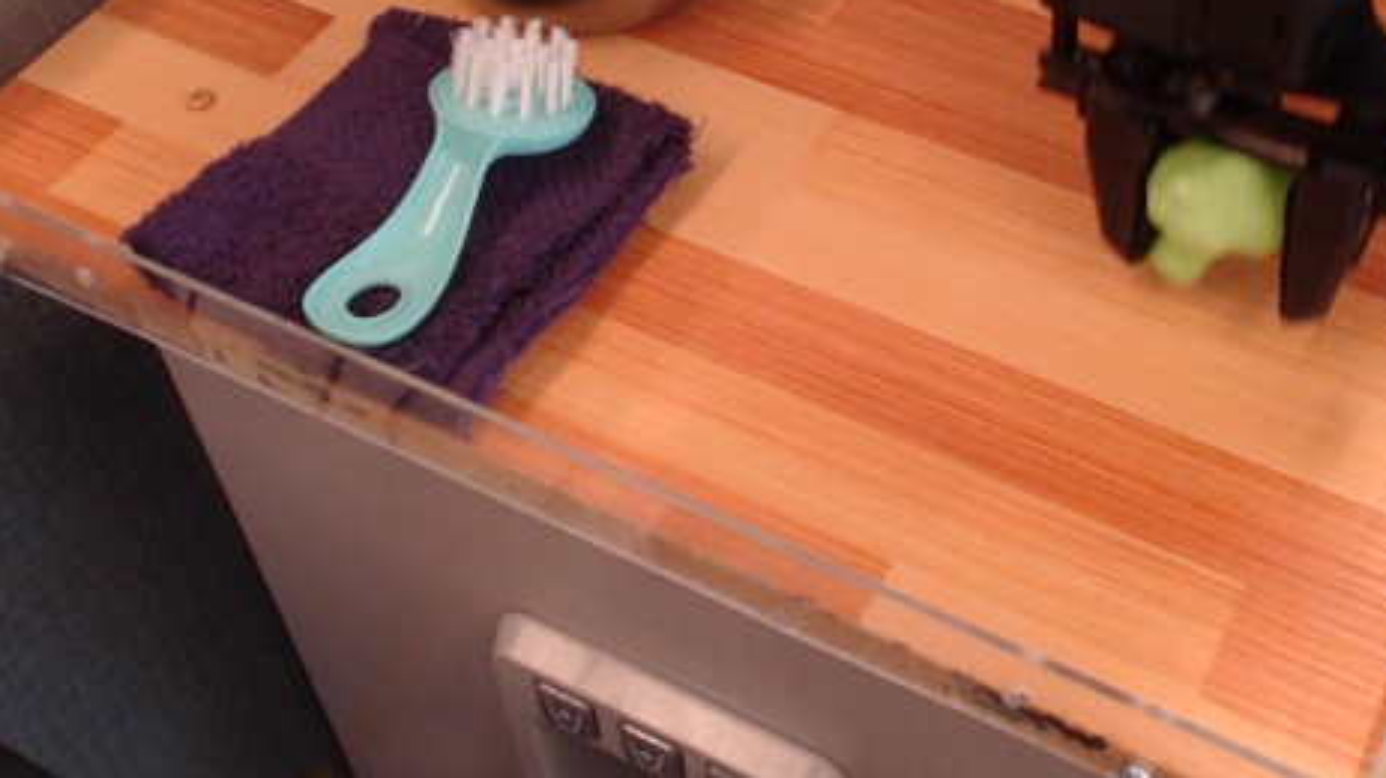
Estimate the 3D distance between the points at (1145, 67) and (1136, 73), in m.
0.004
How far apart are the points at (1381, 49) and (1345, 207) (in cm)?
3.5
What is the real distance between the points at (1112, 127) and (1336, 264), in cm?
5.8
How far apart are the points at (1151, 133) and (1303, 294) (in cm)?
5.0
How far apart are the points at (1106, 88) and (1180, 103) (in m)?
0.017
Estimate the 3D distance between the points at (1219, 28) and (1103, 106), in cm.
3.8
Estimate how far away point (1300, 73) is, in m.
0.384
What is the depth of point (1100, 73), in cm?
41.5
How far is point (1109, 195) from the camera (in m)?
0.429
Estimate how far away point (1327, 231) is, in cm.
39.8
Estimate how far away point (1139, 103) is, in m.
0.411
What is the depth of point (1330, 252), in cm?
40.1
